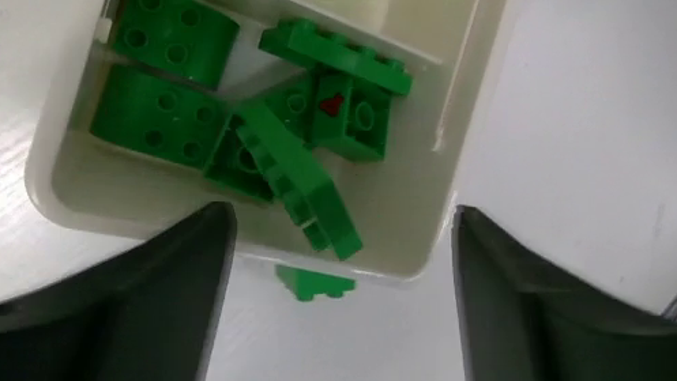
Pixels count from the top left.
choose left or right: which way must the small dark green lego near 169,30 move to be horizontally centred in the image?
1: right
2: left
=> 1
Is the long dark green lego near 296,42 located more than 3.9cm to one side of the gripper's pointing line?
1: Yes
2: No
=> 2
Would going 7cm forward take the gripper's fingertips beyond the long dark green lego near 296,42?
1: Yes
2: No
=> 2
would the gripper's fingertips end up short of the small dark green lego near 169,30 after going 5cm forward?
1: No
2: Yes
=> 2
